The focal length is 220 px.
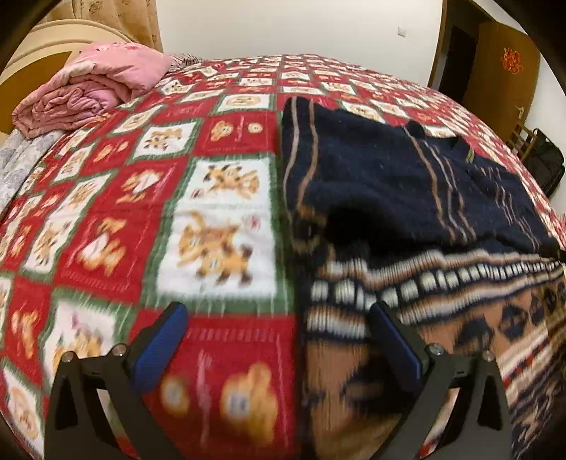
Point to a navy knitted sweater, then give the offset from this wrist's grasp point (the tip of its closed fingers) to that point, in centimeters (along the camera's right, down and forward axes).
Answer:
(382, 184), offset (7.4, -7.5, 0.3)

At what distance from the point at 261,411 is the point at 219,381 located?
0.024 metres

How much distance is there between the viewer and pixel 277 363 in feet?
0.305

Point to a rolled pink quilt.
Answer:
[91, 88]

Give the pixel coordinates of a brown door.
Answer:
[501,78]

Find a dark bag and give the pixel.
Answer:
[545, 167]

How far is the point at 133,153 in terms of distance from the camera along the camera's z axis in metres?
0.210

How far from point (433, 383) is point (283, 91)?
0.420m

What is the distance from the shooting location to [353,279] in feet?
0.337

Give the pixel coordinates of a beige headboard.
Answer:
[35, 49]

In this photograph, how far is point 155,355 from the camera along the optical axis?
69 millimetres

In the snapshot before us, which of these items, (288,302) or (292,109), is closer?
(288,302)

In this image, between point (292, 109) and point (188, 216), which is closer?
point (188, 216)

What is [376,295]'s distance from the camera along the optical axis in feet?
0.348

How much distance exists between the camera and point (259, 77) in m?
0.425

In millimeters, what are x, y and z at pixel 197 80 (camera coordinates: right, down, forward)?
(-213, -432, 433)

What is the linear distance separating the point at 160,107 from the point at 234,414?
1.417ft

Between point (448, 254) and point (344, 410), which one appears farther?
point (448, 254)

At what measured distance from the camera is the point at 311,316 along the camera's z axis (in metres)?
0.094

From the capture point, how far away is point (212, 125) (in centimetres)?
23.6

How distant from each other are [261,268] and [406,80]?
4.505 ft

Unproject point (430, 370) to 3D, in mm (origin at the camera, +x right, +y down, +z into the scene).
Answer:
(55, 46, 53)
